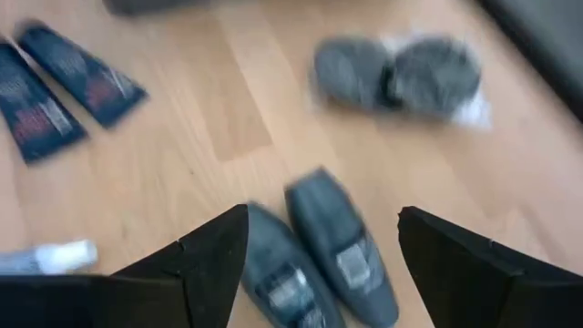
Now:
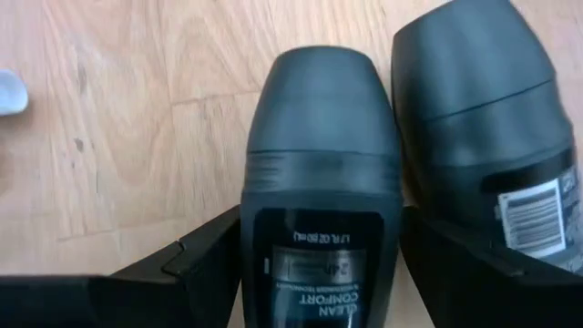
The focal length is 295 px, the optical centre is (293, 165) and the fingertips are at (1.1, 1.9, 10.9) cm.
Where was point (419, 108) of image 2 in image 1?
[298, 221]
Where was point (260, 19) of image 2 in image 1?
[220, 183]
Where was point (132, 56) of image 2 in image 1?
[152, 217]
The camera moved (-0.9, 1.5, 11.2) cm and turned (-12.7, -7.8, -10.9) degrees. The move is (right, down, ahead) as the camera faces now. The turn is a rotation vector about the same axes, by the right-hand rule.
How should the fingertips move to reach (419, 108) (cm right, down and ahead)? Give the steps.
Same point in image 1: (298, 221)
Lens distortion: small
With the camera's turn undone = (298, 221) rotated by (12.7, 7.8, 10.9) degrees = (334, 159)
Shift in x = 334 − 419 = -85 px
Pixels from centre = 334 − 293 = 41 px
Depth = (focal length × move right − pixels from centre × move ahead) / shift = (295 × (-0.9) − 41 × 11.2) / (-85) = (-265.5 − 459.2) / (-85) = -724.7 / (-85) = 8.5 cm
Right of the camera = (x − centre x) × depth / focal length = (419 − 293) × 8.5 / 295 = 3.6 cm
Down from the camera = (y − centre y) × depth / focal length = (108 − 165) × 8.5 / 295 = -1.6 cm
Offset = (right, down, depth) − fingertips = (3.6, -1.6, 8.5) − (1.1, 1.9, 10.9) = (2.5, -3.5, -2.4) cm
Would the fingertips close on that exact spot? no
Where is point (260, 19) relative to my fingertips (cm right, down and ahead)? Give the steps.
Same point in image 1: (220, 183)
Lens distortion: small
With the camera's turn undone = (220, 183) rotated by (12.7, 7.8, 10.9) degrees = (265, 108)
Shift in y = 108 − 19 = 89 px
Pixels from centre = 108 − 165 = -57 px
Depth = (focal length × move down − pixels from centre × move ahead) / shift = (295 × 1.5 − (-57) × 11.2) / 89 = (442.5 − (-638.4)) / 89 = 1080.9 / 89 = 12.1 cm
Right of the camera = (x − centre x) × depth / focal length = (260 − 293) × 12.1 / 295 = -1.4 cm
Down from the camera = (y − centre y) × depth / focal length = (19 − 165) × 12.1 / 295 = -6.0 cm
Offset = (right, down, depth) − fingertips = (-1.4, -6.0, 12.1) − (1.1, 1.9, 10.9) = (-2.5, -7.9, 1.2) cm
Would the fingertips close on that exact spot? no
